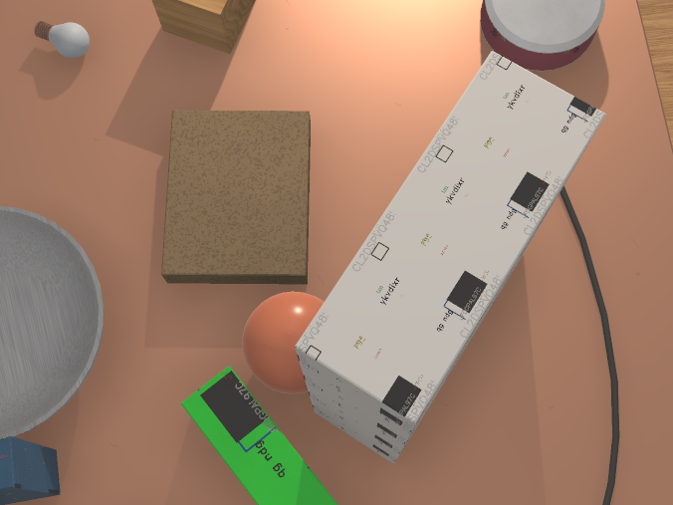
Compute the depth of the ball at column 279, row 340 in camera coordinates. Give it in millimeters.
568 millimeters.
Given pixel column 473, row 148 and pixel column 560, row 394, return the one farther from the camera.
Pixel column 560, row 394.
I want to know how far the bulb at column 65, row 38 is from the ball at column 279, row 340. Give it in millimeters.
281 millimeters.
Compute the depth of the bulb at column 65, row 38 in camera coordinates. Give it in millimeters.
675 millimeters.
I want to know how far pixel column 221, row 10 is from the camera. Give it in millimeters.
645 millimeters.
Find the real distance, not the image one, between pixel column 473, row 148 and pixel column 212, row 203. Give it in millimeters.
254 millimeters.
